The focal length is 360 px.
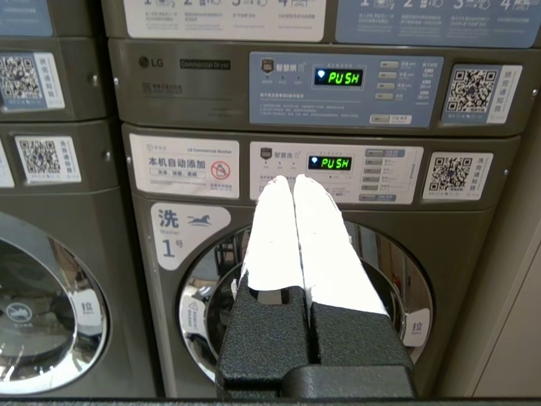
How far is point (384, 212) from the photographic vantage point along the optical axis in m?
0.651

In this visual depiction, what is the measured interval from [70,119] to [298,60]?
1.291ft

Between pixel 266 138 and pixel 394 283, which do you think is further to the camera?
pixel 394 283

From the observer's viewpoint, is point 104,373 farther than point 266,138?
Yes

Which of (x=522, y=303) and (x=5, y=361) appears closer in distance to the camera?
(x=522, y=303)

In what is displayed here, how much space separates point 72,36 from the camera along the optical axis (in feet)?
1.844

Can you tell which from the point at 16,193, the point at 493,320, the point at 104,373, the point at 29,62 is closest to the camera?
the point at 29,62

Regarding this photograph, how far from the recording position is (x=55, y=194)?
673 mm

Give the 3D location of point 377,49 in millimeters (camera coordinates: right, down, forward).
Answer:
(151, -217, 524)

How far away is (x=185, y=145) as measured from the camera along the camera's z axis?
1.987ft

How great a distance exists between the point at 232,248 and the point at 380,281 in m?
0.296

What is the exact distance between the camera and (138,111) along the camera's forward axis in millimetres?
590

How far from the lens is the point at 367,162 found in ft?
1.984

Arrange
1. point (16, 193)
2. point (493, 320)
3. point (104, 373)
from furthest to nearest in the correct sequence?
point (104, 373)
point (493, 320)
point (16, 193)

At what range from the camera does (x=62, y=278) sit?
76.2 centimetres

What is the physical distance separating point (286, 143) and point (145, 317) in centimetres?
55.9

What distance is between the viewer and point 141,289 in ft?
2.717

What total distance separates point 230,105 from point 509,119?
438 millimetres

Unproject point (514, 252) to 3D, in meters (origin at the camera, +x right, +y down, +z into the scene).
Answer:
(0.472, 0.096, 0.719)

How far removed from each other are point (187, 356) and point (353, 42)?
0.727 m

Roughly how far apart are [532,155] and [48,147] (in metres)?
0.852

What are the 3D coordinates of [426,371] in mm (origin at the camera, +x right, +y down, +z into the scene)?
(365, 395, 862)

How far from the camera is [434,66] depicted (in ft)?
1.755
